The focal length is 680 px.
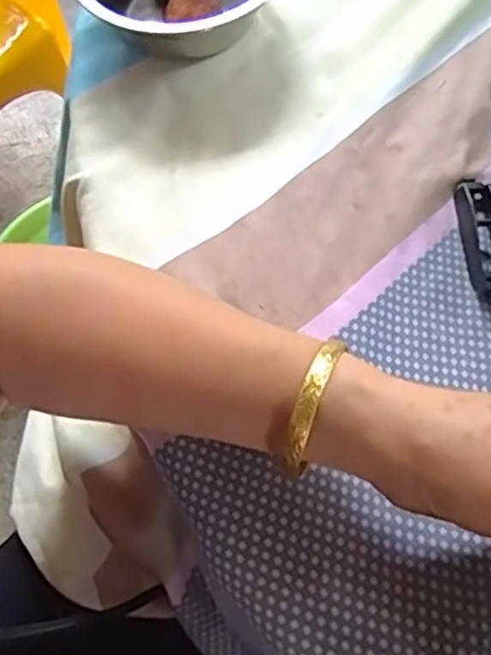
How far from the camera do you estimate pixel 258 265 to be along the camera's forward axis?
1.153 ft

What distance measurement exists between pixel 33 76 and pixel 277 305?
34.32 inches

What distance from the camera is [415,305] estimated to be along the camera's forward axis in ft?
1.14

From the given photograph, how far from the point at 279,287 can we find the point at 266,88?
145 millimetres

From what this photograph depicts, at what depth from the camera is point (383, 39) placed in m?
0.42

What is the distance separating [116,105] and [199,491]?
0.790 ft

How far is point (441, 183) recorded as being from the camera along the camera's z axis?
1.228 feet

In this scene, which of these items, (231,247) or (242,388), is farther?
(231,247)

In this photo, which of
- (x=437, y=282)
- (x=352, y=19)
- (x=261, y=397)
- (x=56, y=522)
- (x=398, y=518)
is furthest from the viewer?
(x=352, y=19)

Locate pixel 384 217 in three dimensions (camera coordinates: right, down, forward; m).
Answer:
(0.076, -0.060, 0.364)

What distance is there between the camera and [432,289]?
1.156 ft

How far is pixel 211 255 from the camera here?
14.11 inches

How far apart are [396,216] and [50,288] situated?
0.19 meters

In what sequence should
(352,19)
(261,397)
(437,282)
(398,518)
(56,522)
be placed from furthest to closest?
(352,19) > (56,522) > (437,282) > (398,518) > (261,397)

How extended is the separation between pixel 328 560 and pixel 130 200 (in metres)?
0.21

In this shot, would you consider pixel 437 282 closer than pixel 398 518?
No

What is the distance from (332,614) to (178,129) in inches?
10.71

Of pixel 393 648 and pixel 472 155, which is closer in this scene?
pixel 393 648

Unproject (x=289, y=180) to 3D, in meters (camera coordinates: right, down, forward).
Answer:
(0.025, -0.084, 0.378)

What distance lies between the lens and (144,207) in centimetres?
37.5

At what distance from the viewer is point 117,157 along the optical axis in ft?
1.29

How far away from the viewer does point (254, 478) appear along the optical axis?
0.31 m

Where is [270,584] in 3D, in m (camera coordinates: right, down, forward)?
(0.010, 0.106, 0.295)
